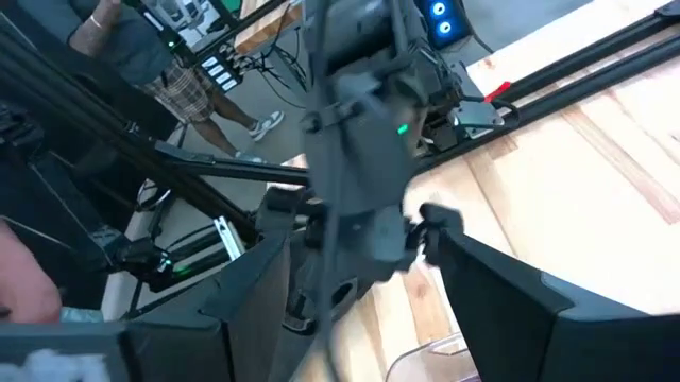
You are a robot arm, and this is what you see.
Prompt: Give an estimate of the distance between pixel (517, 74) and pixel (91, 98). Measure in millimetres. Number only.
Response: 607

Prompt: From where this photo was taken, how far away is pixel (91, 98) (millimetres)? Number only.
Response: 404

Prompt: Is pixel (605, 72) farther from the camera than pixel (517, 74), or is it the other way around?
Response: pixel (517, 74)

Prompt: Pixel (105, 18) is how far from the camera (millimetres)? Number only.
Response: 1403

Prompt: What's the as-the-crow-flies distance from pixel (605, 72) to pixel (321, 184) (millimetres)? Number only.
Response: 484

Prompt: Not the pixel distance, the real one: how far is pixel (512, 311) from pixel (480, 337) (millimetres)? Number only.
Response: 17

